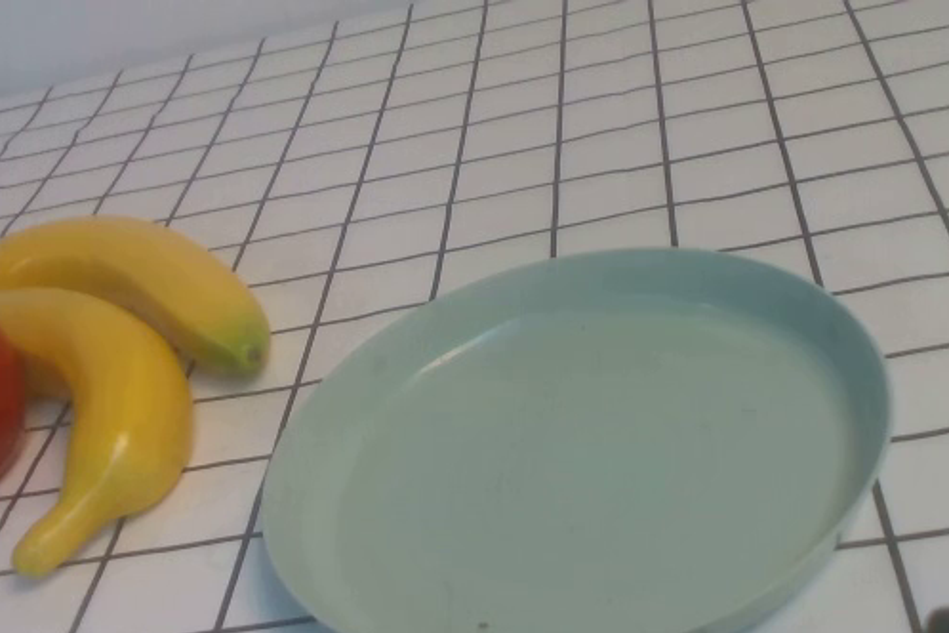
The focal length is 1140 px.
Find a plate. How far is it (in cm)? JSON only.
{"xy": [587, 462], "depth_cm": 34.2}
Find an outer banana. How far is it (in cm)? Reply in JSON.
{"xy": [80, 344], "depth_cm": 39.9}
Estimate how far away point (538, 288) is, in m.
0.40
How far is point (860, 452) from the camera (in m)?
0.32
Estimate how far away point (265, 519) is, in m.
0.33
